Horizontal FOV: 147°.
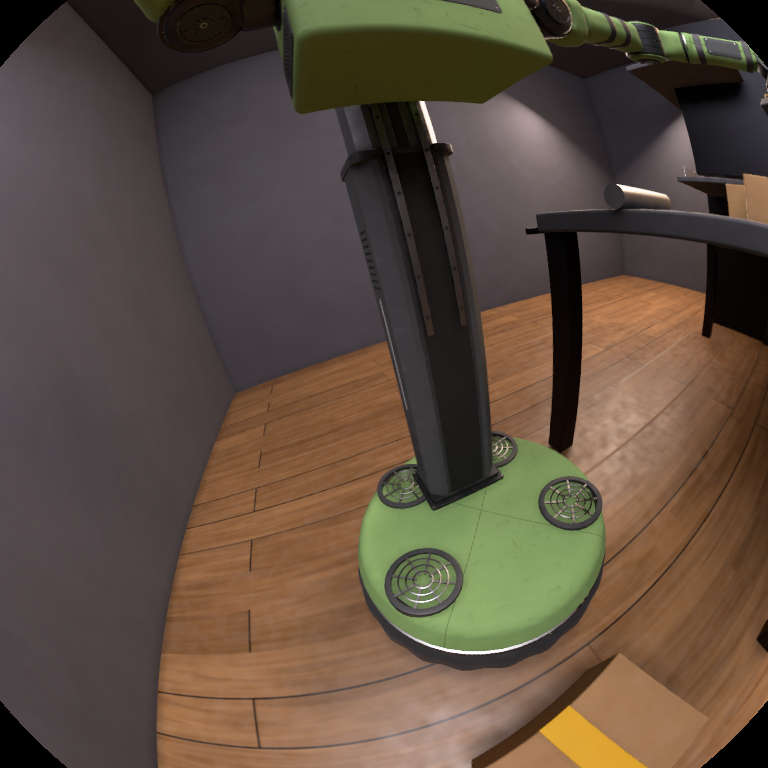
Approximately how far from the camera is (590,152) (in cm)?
210.6

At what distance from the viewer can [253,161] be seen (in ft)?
5.174

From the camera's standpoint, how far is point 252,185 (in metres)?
1.652

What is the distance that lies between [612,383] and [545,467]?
912mm

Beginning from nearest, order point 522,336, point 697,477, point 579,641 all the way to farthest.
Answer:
point 579,641 < point 697,477 < point 522,336

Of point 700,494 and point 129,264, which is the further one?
point 129,264

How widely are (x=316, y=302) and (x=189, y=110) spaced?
1.955 meters

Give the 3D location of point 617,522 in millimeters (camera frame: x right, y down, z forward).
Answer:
(644, 382, 588)

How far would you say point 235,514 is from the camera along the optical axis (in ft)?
3.275

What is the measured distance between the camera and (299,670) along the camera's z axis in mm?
458

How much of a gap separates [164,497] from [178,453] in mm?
271

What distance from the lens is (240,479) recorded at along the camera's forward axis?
1.196 meters

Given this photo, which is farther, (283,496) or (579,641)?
(283,496)

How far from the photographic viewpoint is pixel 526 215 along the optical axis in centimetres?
225.3

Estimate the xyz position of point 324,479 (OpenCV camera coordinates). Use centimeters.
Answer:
(-22.8, 36.6, 109.5)

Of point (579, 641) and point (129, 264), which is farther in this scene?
point (129, 264)

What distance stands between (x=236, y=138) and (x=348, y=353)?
6.312ft

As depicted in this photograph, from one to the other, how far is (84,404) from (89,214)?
82.1 centimetres

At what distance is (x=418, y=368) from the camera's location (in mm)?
452

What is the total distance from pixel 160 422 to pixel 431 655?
1.304 m

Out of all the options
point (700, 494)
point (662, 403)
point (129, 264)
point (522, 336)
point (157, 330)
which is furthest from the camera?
point (522, 336)

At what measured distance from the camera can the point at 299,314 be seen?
6.938ft

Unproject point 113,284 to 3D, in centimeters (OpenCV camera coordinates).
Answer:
(-116.0, -42.7, 86.4)
